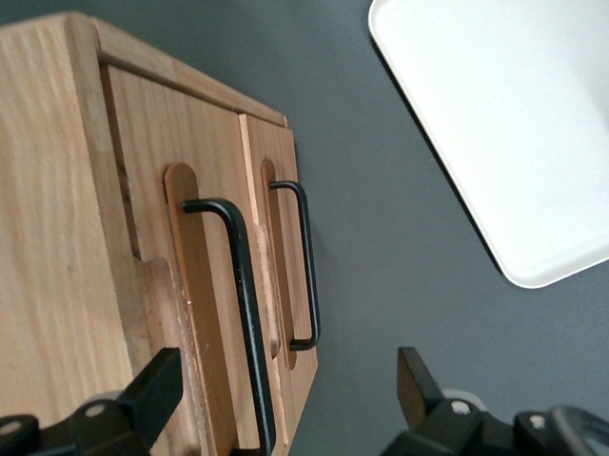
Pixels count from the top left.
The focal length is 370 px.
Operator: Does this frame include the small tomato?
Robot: no
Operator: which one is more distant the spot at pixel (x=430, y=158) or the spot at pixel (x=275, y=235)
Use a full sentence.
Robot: For the spot at pixel (x=430, y=158) versus the spot at pixel (x=275, y=235), the deeper object is the spot at pixel (x=430, y=158).
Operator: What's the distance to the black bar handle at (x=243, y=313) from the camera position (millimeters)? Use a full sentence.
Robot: The black bar handle at (x=243, y=313) lies at roughly 205 mm from the camera.
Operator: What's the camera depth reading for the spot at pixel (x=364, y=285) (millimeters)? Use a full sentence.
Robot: The distance between the lens and the spot at pixel (x=364, y=285) is 481 mm.
